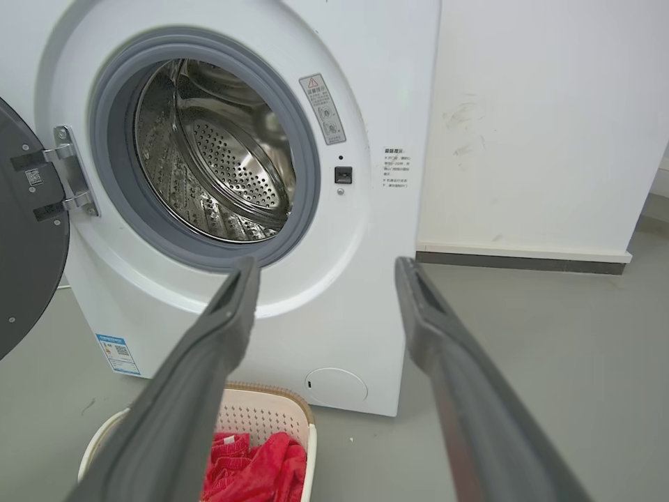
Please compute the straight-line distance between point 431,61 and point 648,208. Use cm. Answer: 149 centimeters.
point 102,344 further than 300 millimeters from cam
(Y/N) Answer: Y.
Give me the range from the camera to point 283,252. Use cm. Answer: 52 centimeters.
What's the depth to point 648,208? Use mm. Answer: 1331 millimeters.
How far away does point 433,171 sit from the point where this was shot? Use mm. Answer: 991 millimeters.
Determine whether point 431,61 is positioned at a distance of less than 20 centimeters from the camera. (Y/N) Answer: N.
